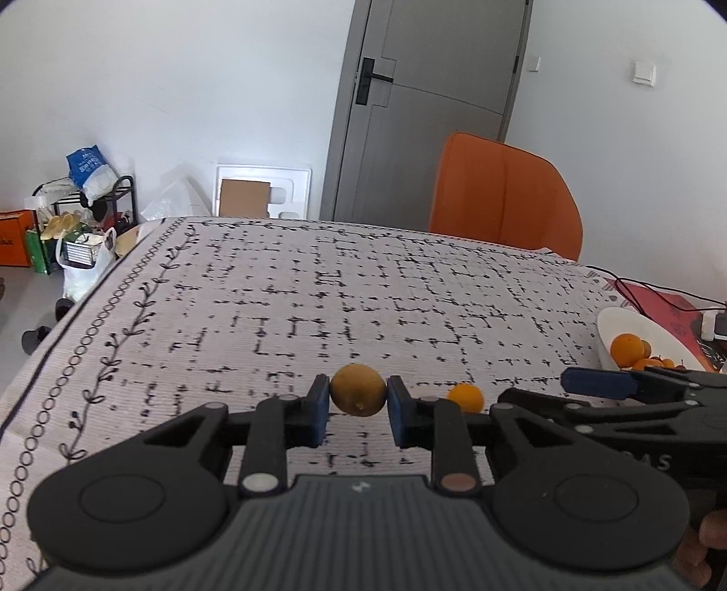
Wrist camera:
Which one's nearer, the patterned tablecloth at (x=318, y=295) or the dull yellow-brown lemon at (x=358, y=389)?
dull yellow-brown lemon

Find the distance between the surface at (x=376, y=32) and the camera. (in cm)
116.5

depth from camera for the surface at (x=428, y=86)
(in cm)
134.2

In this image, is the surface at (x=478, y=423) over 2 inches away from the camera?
Yes

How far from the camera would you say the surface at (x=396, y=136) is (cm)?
147.2

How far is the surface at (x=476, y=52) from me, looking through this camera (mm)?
1249

